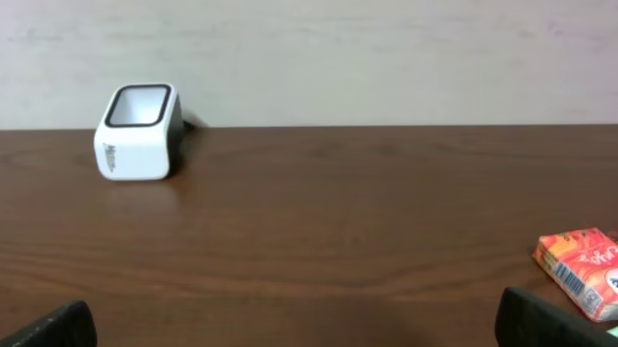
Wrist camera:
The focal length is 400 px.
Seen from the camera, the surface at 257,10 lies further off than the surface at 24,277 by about 19 cm.
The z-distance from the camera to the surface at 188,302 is 31 cm.
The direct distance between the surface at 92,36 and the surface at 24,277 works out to 36 cm.
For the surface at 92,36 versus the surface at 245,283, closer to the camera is the surface at 245,283.
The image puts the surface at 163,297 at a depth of 32 cm.
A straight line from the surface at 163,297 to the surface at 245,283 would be 7 cm long.
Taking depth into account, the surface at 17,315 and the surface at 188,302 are 14 cm apart.
